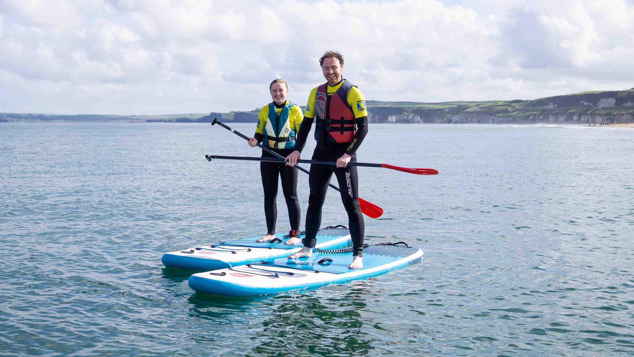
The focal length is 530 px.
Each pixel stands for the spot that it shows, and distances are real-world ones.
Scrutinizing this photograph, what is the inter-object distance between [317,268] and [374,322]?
6.10 ft

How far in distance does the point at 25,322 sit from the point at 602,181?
2461 cm

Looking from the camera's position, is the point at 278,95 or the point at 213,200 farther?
the point at 213,200

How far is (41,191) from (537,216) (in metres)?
17.7

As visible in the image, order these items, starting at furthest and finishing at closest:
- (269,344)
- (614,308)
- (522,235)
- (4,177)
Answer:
(4,177), (522,235), (614,308), (269,344)

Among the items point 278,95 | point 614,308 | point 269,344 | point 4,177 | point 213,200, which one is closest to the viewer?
point 269,344

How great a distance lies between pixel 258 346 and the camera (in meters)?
5.76

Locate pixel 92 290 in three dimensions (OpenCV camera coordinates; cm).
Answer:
(-328, 163, 777)

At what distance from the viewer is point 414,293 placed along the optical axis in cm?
760

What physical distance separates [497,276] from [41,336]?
6561 millimetres

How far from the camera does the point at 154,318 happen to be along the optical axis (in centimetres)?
658

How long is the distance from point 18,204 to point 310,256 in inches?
478

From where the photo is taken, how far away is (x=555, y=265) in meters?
9.29

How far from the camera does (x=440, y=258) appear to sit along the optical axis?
9784 mm

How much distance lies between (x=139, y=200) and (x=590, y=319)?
14.8 m

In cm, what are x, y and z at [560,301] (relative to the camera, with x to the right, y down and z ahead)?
(336, 169, 735)

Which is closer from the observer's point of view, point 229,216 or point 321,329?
point 321,329

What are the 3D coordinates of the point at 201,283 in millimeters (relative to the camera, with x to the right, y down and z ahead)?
(-1568, 1433, 7252)

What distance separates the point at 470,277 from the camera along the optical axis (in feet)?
28.0

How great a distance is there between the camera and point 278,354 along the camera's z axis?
5546 mm

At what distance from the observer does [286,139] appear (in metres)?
9.51

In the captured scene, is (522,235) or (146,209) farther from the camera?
(146,209)

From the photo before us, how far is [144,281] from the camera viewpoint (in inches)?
322
